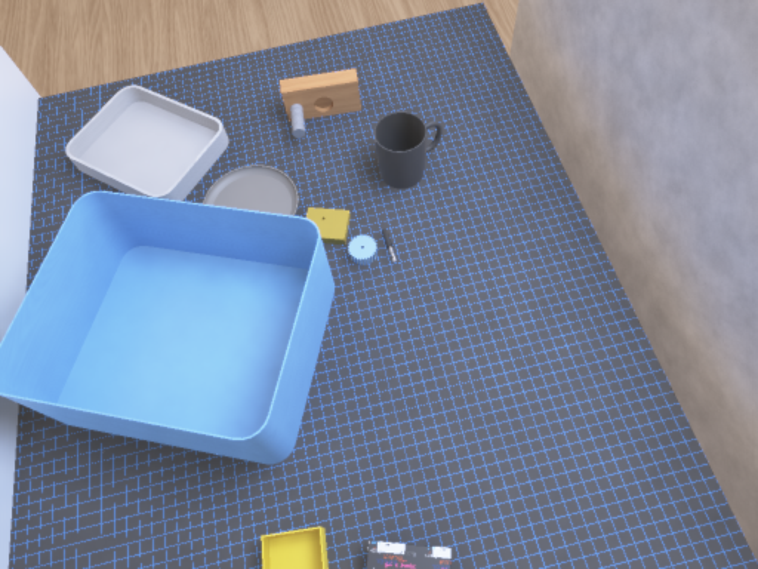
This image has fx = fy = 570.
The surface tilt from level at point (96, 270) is 90°.
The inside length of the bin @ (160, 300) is 36.8cm.
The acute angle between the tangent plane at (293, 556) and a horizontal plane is 0°.
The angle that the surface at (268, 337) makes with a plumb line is 90°.
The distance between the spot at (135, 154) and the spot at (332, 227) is 42.2cm.
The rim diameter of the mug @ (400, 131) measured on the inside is 8.2cm.
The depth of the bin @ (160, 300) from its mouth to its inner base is 15.2cm.
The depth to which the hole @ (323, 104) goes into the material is 1.0cm.
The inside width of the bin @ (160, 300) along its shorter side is 30.6cm.
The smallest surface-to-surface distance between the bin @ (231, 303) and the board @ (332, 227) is 4.9cm.
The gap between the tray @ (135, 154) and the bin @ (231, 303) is 7.4cm.
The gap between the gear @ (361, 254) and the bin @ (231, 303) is 4.4cm.
